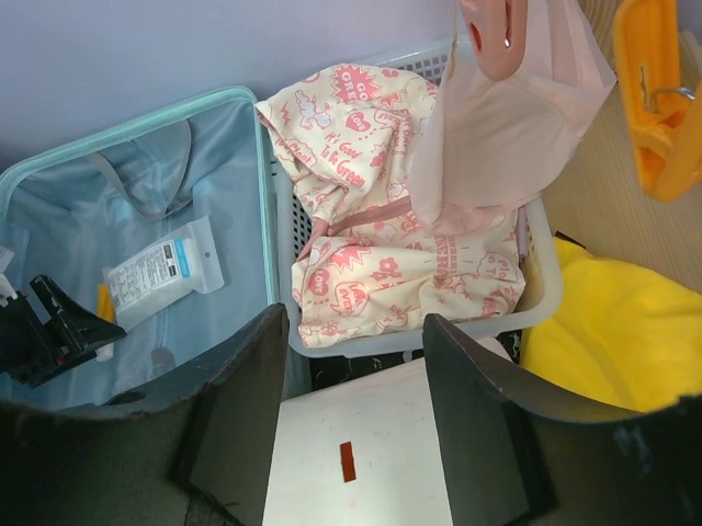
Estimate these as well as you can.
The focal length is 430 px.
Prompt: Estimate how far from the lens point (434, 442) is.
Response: around 23.4 centimetres

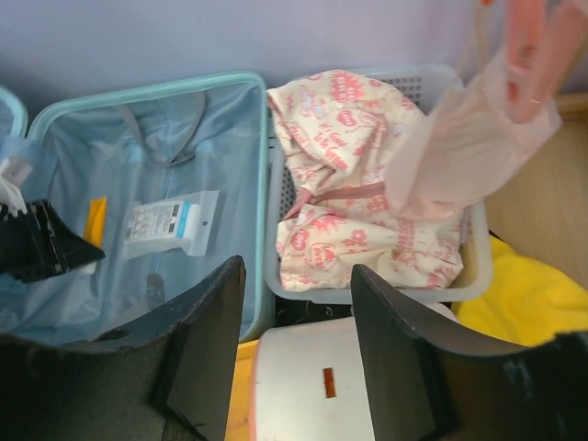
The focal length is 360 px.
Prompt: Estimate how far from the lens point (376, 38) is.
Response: around 49.9 centimetres

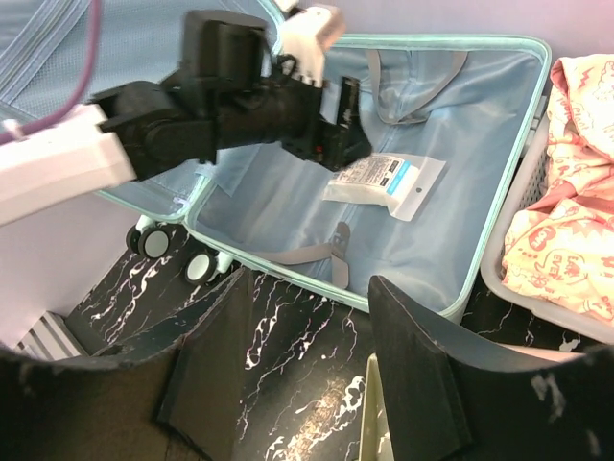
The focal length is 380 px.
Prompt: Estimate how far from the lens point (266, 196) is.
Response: around 65.0 centimetres

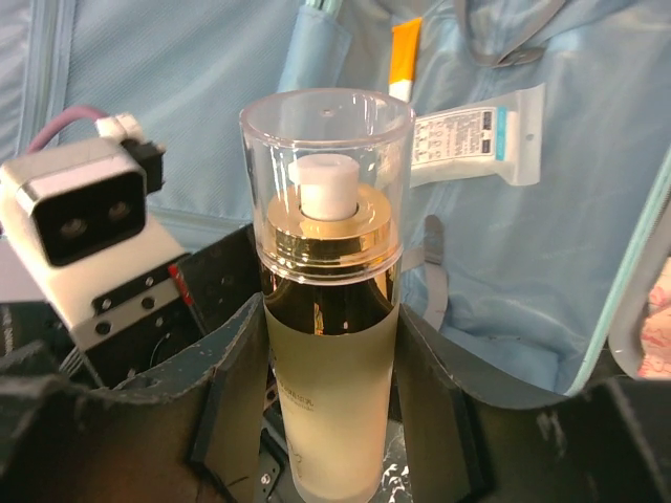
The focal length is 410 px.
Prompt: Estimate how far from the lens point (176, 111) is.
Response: around 50.9 centimetres

